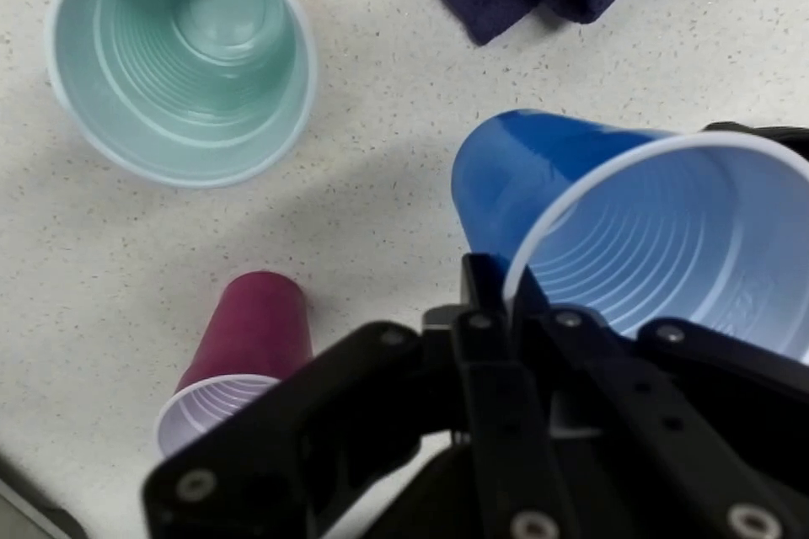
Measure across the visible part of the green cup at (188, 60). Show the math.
True span ≈ 9.0 cm
Edges: (48, 60), (316, 60)
Span in pixels = 316 − 48 = 268 px
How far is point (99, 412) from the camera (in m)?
0.457
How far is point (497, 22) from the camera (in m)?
0.336
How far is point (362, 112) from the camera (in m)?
0.359
